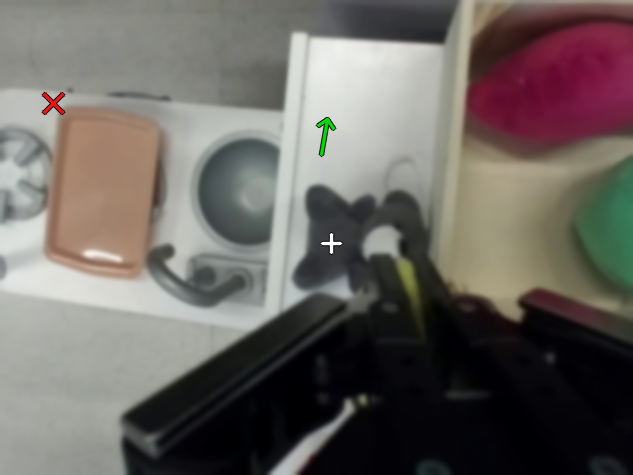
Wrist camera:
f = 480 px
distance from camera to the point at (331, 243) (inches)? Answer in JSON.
{"estimate_in": 8.8}
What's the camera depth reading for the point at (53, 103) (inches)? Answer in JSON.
{"estimate_in": 26.4}
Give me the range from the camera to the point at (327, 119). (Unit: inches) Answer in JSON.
{"estimate_in": 9.9}
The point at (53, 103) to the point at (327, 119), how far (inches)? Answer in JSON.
{"estimate_in": 22.5}
